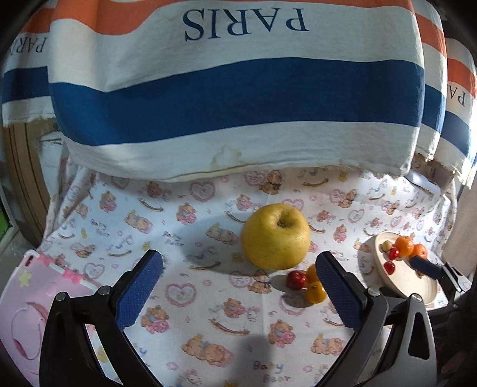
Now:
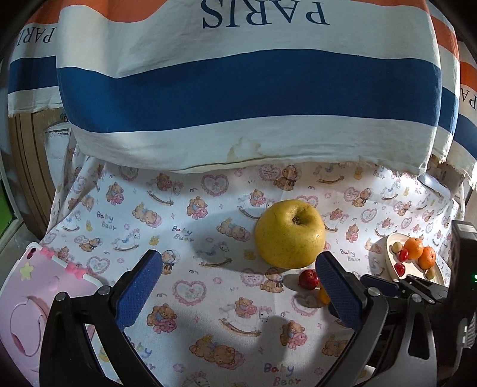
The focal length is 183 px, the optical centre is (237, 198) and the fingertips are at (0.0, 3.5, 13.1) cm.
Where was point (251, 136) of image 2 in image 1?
[232, 145]
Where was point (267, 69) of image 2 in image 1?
[247, 79]
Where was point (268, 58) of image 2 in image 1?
[249, 68]
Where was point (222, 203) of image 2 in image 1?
[210, 209]
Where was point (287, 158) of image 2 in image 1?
[268, 164]
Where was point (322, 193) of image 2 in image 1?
[307, 195]
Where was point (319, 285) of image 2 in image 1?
[308, 285]
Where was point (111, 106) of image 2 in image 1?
[101, 120]
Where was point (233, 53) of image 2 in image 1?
[215, 64]
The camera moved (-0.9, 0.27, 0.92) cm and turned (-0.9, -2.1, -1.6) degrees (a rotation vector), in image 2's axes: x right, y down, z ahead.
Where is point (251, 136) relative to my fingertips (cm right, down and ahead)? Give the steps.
Match in image 1: (232, 145)
Lens distortion: small
With the camera's turn undone = (232, 145) rotated by (0.9, 2.1, 1.6) degrees = (240, 142)
Parallax in x = 240 - 251 = -11 px
Pixels from centre = 240 - 237 = 3 px
Depth = (focal length · move right - pixels from centre · move ahead) / parallax = (183 · (-0.9) - 3 · 0.92) / (-11) = (-164.7 - 2.76) / (-11) = -167.46 / (-11) = 15.2 cm
Right of the camera ≈ 1.2 cm
Down from the camera ≈ -5.4 cm
From the fingertips = (right, down, depth) - fingertips = (1.2, -5.4, 15.2) - (0.0, 3.5, 13.1) = (1.2, -8.9, 2.1) cm
Would the fingertips close on that exact spot? no
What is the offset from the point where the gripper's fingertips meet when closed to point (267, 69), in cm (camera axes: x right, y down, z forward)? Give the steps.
Match in image 1: (247, 79)
Lens distortion: too large to triangulate
Depth by eye ≈ 12.7 cm
Right of the camera ≈ 2.6 cm
Down from the camera ≈ -11.1 cm
From the fingertips = (right, down, depth) - fingertips = (2.6, -11.1, 12.7) - (0.0, 3.5, 13.1) = (2.6, -14.6, -0.4) cm
Would the fingertips close on that exact spot? no
